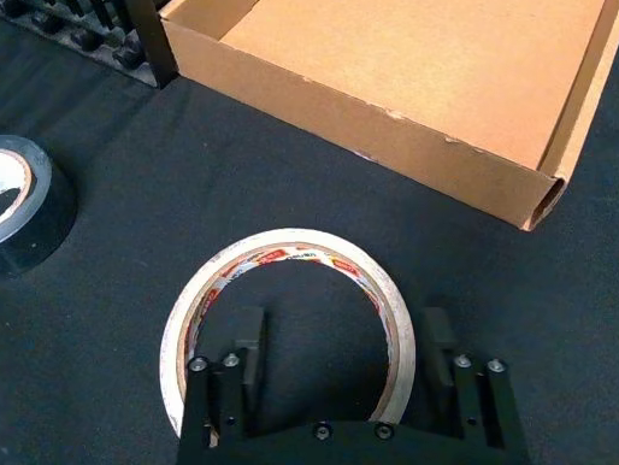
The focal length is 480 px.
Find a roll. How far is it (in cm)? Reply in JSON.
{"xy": [4, 218], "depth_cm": 18.6}
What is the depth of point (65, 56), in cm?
27.3
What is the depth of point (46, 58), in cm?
27.2
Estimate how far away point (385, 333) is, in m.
0.18
